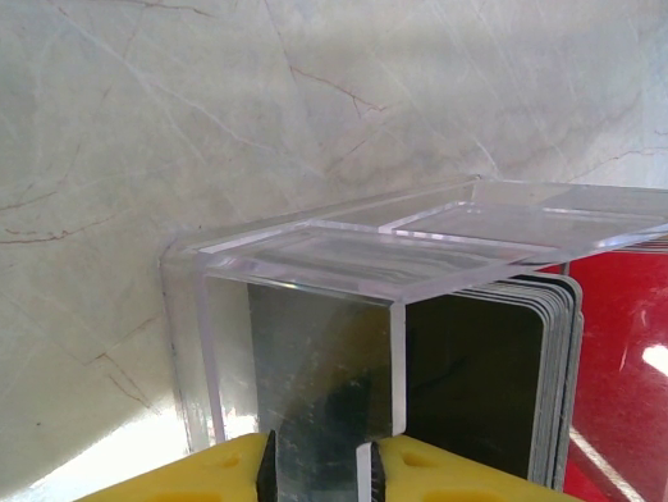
1. Would you say point 53,83 is behind point 188,379, depth-wise, from the camera's view? Write 1 for yes and 0 for no.
0
2. Would you say point 319,208 is behind point 71,9, depth-wise, from the camera's view? Write 1 for yes and 0 for no.
1
3. What's the camera depth reading for point 111,218? I need it in inches.
3.5
4. Depth reading at point 552,414? I need it in inches.
3.6
5. How far is point 111,218 away from point 319,208? I need it in inches.
1.8
6. Checking: how far is point 547,251 from my camera right now? I need it in inches.
3.6
7. I need the actual distance from point 547,251 to point 71,9, not the on-screen one. I need it in inches.
3.5
